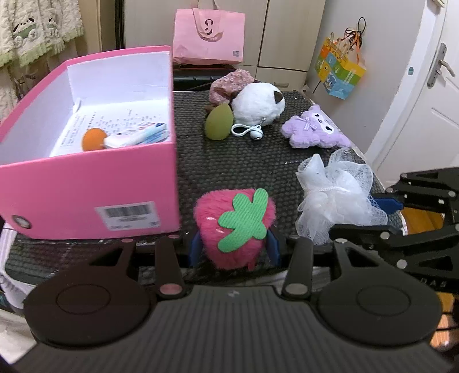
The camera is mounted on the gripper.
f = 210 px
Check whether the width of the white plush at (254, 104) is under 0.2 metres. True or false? true
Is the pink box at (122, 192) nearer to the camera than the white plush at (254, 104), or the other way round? the pink box
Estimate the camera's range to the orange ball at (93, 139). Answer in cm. 23.0 centimetres
